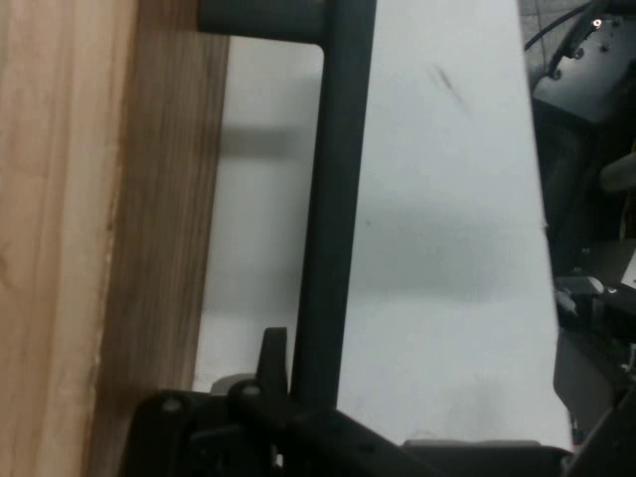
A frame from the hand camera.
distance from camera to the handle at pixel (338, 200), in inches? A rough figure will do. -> 6 in.
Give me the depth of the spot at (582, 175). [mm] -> 687 mm.
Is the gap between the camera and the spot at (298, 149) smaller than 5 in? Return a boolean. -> False
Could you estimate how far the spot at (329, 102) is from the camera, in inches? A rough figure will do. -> 6 in.
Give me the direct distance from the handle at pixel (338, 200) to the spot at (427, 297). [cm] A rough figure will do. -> 13 cm.
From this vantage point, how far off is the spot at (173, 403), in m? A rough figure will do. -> 0.12 m.
